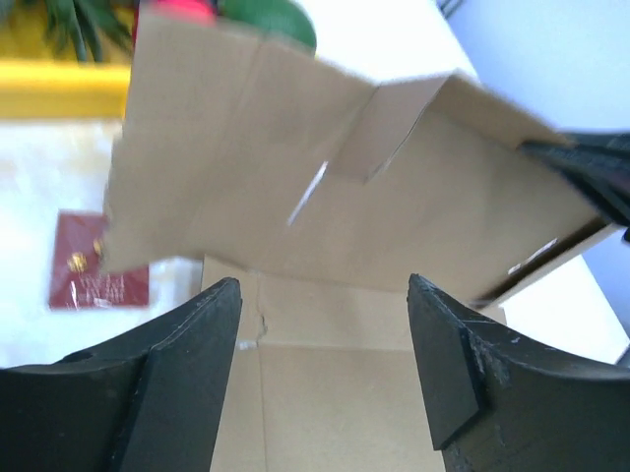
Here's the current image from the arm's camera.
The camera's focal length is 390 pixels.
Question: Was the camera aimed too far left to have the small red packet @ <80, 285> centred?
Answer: No.

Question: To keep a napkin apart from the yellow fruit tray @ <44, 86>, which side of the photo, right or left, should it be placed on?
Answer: Right.

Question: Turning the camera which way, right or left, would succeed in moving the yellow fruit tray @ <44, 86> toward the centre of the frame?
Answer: Left.

